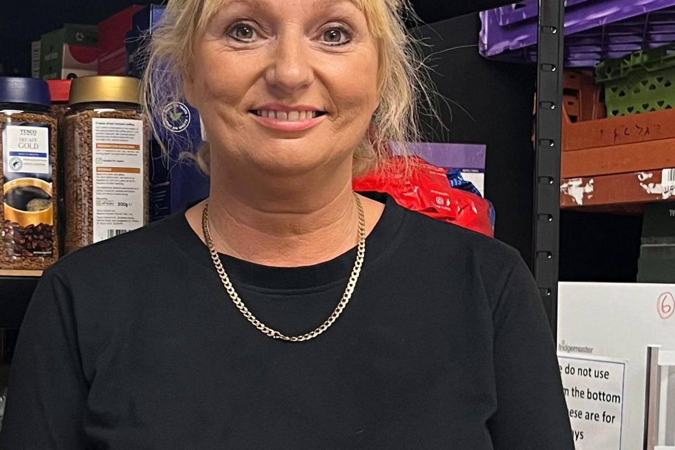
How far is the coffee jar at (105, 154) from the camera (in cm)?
144.4
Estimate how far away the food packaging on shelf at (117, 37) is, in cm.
166.7
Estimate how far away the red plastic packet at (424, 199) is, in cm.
162.8
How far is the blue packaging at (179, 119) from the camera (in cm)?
150.4
